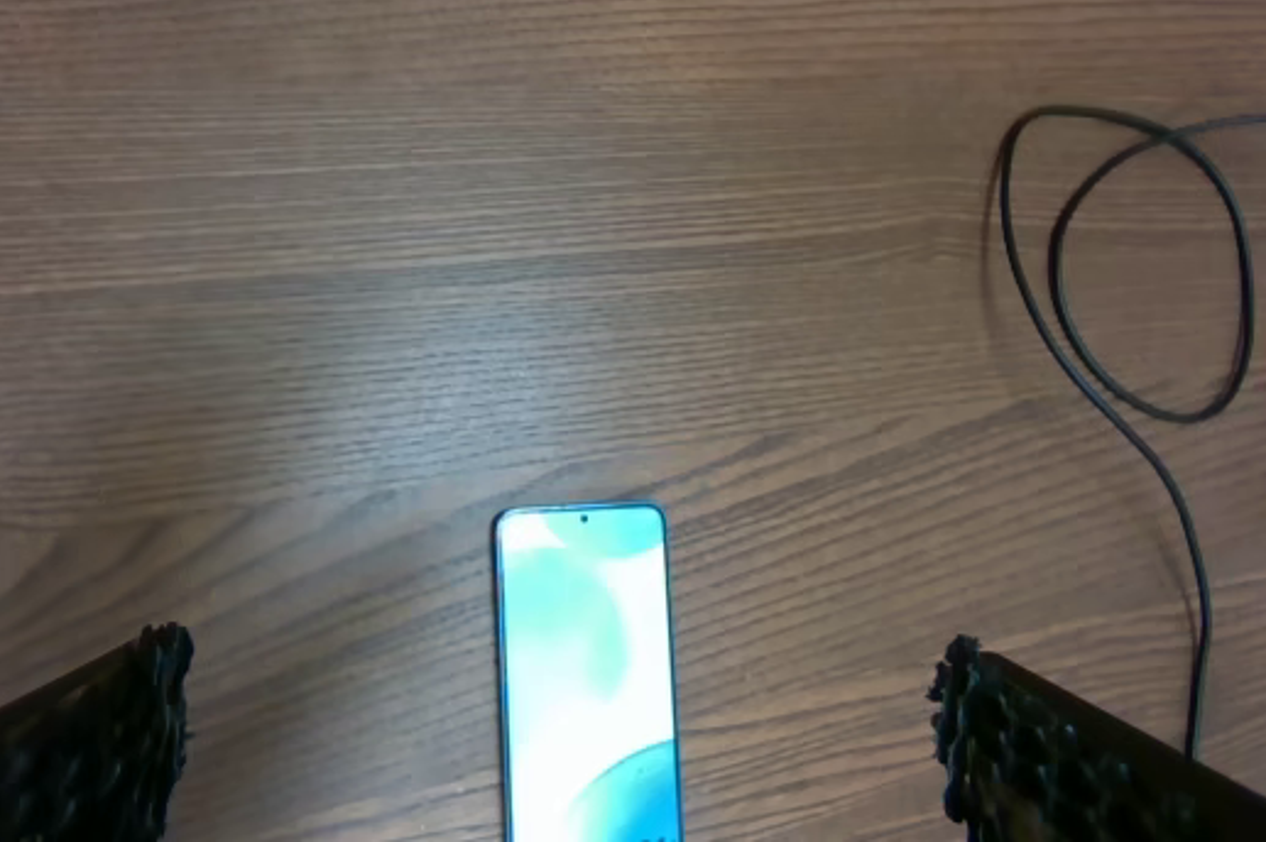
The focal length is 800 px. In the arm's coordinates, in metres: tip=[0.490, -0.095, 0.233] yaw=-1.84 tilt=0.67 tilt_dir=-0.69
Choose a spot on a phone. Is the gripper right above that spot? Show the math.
Phone: at (593, 767)
Where the gripper would land: (384, 567)
Error right in the picture ≈ 0.087 m
Error up in the picture ≈ -0.082 m
Picture right, in the arm's axes = (cos(yaw), sin(yaw)) = (cos(-1.84), sin(-1.84)) = (-0.266, -0.964)
Picture up, in the arm's axes = (-sin(yaw), cos(yaw)) = (0.964, -0.266)
Move = error right · picture right + error up · picture up = 0.087 · (-0.266, -0.964) + (-0.082) · (0.964, -0.266) = (-0.102, -0.062) m
Target = tip + move = (0.490, -0.095) + (-0.102, -0.062) = (0.388, -0.157) m
Length of the move = √((-0.102)² + (-0.062)²) = 0.119 m
Lined up (within 0.02 m)? 0.119 ≥ 0.02, so no
